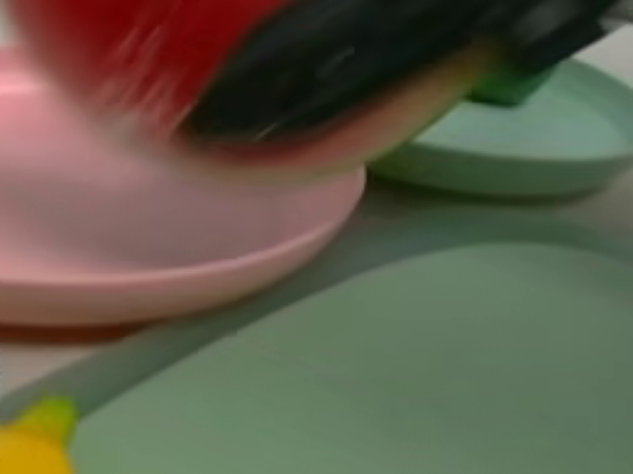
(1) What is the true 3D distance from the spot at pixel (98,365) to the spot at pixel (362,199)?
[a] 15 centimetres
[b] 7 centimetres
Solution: a
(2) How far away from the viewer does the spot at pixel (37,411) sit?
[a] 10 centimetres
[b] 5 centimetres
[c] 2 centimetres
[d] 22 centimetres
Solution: d
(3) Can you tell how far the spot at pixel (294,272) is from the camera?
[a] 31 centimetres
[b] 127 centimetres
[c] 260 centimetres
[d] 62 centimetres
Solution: a
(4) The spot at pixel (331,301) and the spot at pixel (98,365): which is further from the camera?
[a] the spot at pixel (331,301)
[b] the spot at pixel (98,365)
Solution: a
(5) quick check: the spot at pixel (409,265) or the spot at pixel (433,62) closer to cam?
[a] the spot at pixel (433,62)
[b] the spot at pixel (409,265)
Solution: a
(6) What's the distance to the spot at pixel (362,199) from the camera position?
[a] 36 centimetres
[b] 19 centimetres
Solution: a
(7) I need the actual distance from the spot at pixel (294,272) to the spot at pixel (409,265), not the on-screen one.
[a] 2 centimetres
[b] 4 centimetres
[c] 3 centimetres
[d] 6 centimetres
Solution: b
